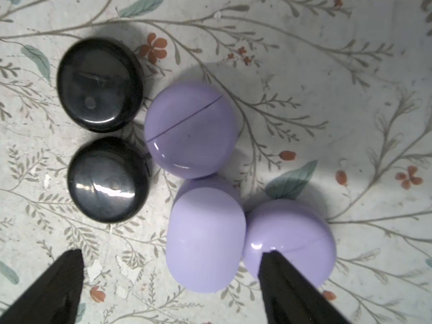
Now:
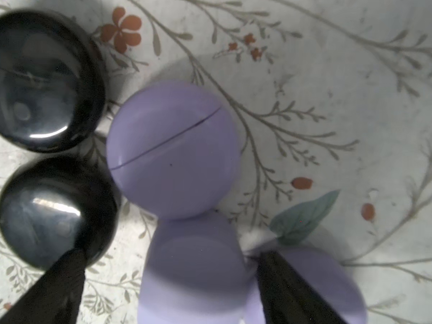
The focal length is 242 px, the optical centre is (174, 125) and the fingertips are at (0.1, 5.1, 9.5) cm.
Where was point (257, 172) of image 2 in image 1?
[253, 147]
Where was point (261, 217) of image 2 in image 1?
[258, 183]
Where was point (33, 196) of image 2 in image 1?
[93, 162]
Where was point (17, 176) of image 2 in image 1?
[81, 150]
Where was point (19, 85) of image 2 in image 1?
[89, 85]
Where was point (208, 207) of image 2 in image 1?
[216, 168]
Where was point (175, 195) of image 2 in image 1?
[192, 158]
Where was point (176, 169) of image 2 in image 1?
[192, 139]
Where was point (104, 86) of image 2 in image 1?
[142, 86]
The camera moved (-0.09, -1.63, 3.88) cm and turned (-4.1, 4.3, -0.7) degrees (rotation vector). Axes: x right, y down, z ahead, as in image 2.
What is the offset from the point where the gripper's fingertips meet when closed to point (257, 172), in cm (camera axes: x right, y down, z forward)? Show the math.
Same point in image 1: (253, 147)
Lens distortion: small
With the camera's turn undone = (253, 147) rotated by (4.1, -4.3, 0.7) degrees = (233, 130)
Shift in y = 130 - 172 = -42 px
Pixels from centre = 130 - 125 = 5 px
Depth = (focal length * move down - pixels from centre * move ahead) / shift = (242 * (-1.63) - 5 * 3.88) / (-42) = (-394.46 - 19.4) / (-42) = -413.86 / (-42) = 9.9 cm
Right of the camera = (x - centre x) * depth / focal length = (257 - 174) * 9.9 / 242 = 3.4 cm
Down from the camera = (y - centre y) * depth / focal length = (172 - 125) * 9.9 / 242 = 1.9 cm
Offset = (right, down, depth) - fingertips = (3.4, 1.9, 9.9) - (0.1, 5.1, 9.5) = (3.3, -3.2, 0.4) cm
Would the fingertips close on that exact spot? no
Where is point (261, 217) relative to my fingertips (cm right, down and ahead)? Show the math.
Same point in image 1: (258, 183)
Lens distortion: small
With the camera's turn undone = (258, 183) rotated by (4.1, -4.3, 0.7) degrees = (237, 165)
Shift in y = 165 - 217 = -52 px
Pixels from centre = 165 - 125 = 40 px
Depth = (focal length * move down - pixels from centre * move ahead) / shift = (242 * (-1.63) - 40 * 3.88) / (-52) = (-394.46 - 155.2) / (-52) = -549.66 / (-52) = 10.6 cm
Right of the camera ≈ 3.9 cm
Down from the camera ≈ 3.7 cm
Offset = (right, down, depth) - fingertips = (3.9, 3.7, 10.6) - (0.1, 5.1, 9.5) = (3.8, -1.4, 1.1) cm
Would the fingertips close on that exact spot? no
